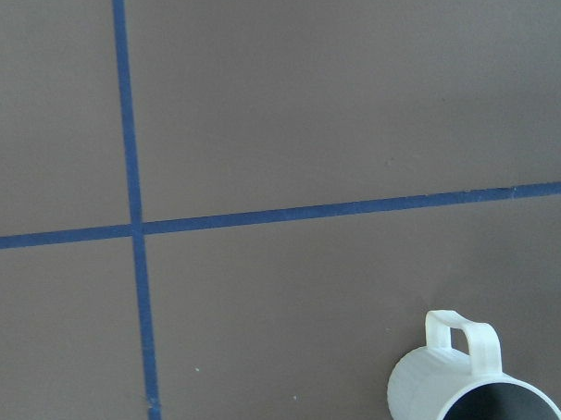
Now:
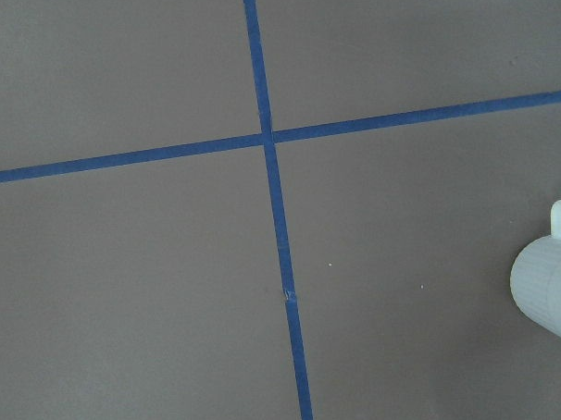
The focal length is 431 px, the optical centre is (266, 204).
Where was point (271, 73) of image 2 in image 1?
[144, 163]
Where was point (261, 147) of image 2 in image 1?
[129, 238]
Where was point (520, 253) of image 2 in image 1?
[397, 365]
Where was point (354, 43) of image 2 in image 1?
[230, 138]
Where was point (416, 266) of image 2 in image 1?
[287, 374]
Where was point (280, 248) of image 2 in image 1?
[143, 349]
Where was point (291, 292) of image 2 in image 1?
[154, 400]
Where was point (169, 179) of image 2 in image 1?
[28, 268]
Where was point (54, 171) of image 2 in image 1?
out of view
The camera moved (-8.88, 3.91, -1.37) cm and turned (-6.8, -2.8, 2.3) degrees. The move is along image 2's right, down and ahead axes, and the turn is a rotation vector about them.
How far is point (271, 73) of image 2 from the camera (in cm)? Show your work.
Match in image 1: (144, 163)
Lens distortion: small
Without the rotation = (144, 163) rotated by (6.8, 2.8, -2.3) degrees = (162, 116)
Disparity in x = 162 − 271 = -109 px
Pixels from centre = 162 − 266 = -104 px
Depth = (focal length × move right − pixels from centre × move ahead) ÷ disparity = (431 × (-8.88) − (-104) × (-1.37)) ÷ (-109) = (-3827.28 − 142.48) ÷ (-109) = -3969.76 ÷ (-109) = 36.4 cm
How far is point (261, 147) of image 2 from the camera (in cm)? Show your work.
Match in image 1: (129, 238)
Lens distortion: small
Without the rotation = (129, 238) rotated by (6.8, 2.8, -2.3) degrees = (153, 192)
Disparity in x = 153 − 261 = -108 px
Pixels from centre = 153 − 266 = -113 px
Depth = (focal length × move right − pixels from centre × move ahead) ÷ disparity = (431 × (-8.88) − (-113) × (-1.37)) ÷ (-108) = (-3827.28 − 154.81) ÷ (-108) = -3982.09 ÷ (-108) = 36.9 cm
